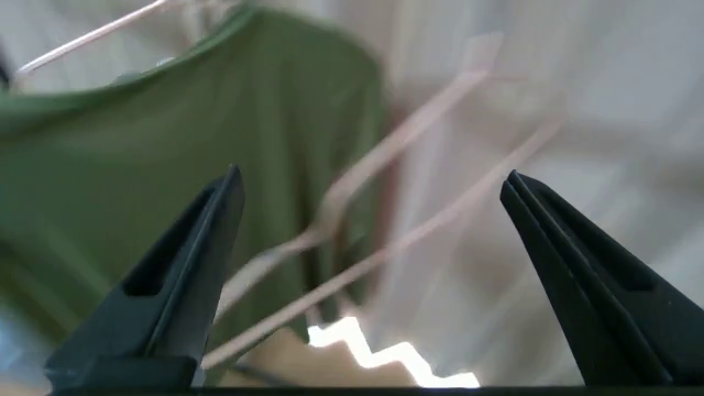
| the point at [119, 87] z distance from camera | 32 centimetres. |
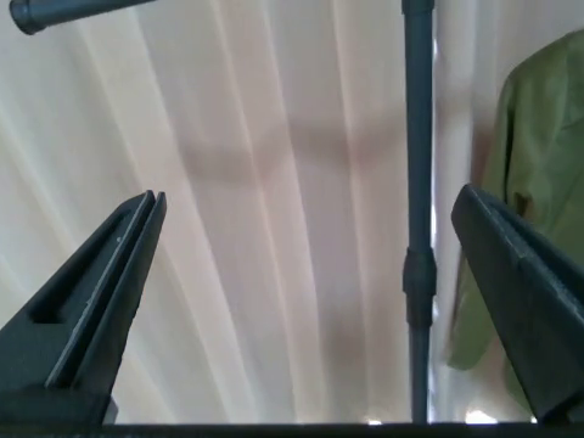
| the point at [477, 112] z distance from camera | 59 centimetres. |
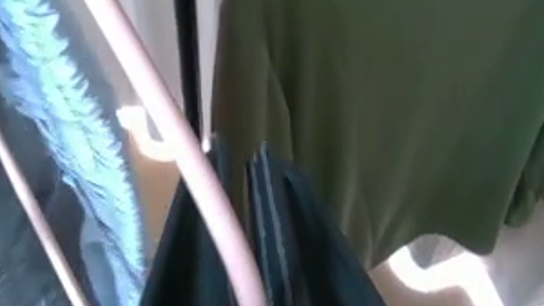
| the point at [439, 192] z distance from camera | 66 centimetres. |
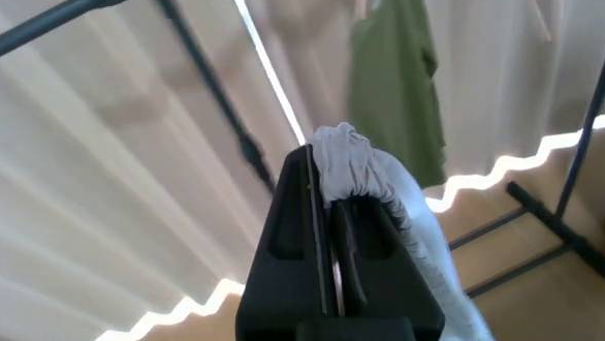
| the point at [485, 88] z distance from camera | 97 centimetres. |
